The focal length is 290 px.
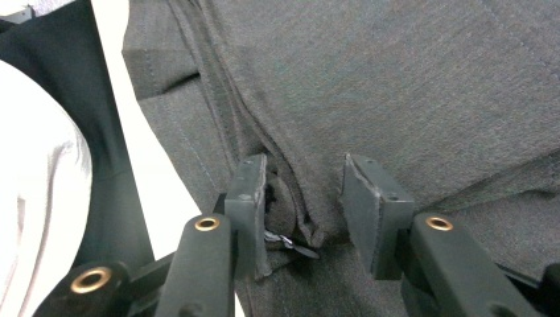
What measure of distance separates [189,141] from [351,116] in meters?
0.084

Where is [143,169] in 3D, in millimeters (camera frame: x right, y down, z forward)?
(-77, 7, 161)

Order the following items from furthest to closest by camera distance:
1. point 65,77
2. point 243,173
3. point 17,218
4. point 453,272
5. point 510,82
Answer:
point 65,77 → point 17,218 → point 510,82 → point 243,173 → point 453,272

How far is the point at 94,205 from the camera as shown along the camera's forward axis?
20.1 cm

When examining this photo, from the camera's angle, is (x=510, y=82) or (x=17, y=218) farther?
(x=17, y=218)

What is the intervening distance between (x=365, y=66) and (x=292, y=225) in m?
0.085

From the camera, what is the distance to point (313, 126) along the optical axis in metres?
0.136

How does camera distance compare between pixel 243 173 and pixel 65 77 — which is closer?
pixel 243 173

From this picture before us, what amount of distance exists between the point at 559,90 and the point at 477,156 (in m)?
0.042

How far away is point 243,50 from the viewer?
0.167m

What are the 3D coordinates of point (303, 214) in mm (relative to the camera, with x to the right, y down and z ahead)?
(10, 23, 117)

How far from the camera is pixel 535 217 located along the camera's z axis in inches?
4.30

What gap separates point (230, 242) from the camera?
0.064 m

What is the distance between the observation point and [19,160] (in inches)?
6.45

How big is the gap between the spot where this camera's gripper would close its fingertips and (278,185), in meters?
0.016

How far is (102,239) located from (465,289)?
211 millimetres

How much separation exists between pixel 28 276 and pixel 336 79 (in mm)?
189

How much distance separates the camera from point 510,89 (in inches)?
4.60

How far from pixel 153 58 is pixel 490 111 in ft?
0.576

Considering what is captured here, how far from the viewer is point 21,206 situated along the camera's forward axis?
156 millimetres

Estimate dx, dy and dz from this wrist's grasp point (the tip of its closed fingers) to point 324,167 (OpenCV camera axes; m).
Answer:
(0.010, -0.003, 0.012)

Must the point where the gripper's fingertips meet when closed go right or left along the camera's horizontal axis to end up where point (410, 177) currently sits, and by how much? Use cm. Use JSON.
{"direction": "right", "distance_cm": 4.1}

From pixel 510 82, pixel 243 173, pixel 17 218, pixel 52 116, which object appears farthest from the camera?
pixel 52 116

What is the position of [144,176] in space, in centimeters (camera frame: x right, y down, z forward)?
(-7.5, 1.0, 16.0)

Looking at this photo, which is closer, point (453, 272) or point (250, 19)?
point (453, 272)

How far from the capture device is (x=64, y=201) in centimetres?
17.6

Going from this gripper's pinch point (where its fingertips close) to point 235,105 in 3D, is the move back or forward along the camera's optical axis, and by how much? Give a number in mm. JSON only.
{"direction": "forward", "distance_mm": 39}
